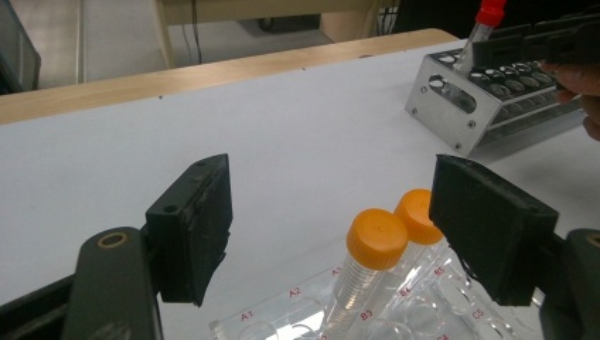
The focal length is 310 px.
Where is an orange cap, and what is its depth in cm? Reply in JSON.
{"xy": [378, 237], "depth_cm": 10.9}
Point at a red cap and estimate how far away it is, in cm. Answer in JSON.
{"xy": [490, 14], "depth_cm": 27.8}
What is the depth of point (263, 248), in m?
0.238
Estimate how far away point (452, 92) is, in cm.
33.3
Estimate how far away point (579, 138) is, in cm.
37.9
